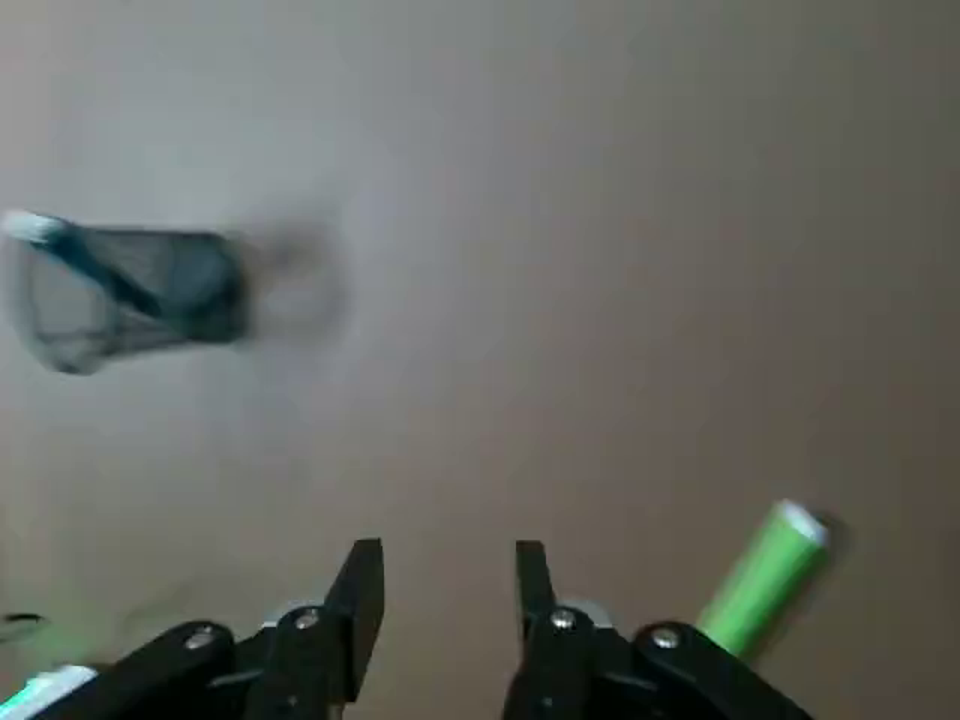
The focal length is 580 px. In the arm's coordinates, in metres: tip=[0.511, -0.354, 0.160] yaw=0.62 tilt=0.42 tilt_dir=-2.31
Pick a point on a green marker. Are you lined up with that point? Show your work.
Green marker: pixel (764, 576)
Spot straight below the gripper: (591, 411)
Offset right in the picture ≈ 0.088 m
Offset up in the picture ≈ -0.079 m
Picture right, in the arm's axes = (cos(yaw), sin(yaw)) = (cos(0.62), sin(0.62)) = (0.814, 0.581)
Picture up, in the arm's axes = (-sin(yaw), cos(yaw)) = (-0.581, 0.814)
Move = offset right * picture right + offset up * picture up = 0.088 * (0.814, 0.581) + (-0.079) * (-0.581, 0.814) = (0.118, -0.013) m
New position = tip + move = (0.511, -0.354) + (0.118, -0.013) = (0.629, -0.367) m
Length of the move = sqrt(0.118^2 + (-0.013)^2) = 0.119 m
Lined up (within 0.02 m)? 0.119 >= 0.02, so no
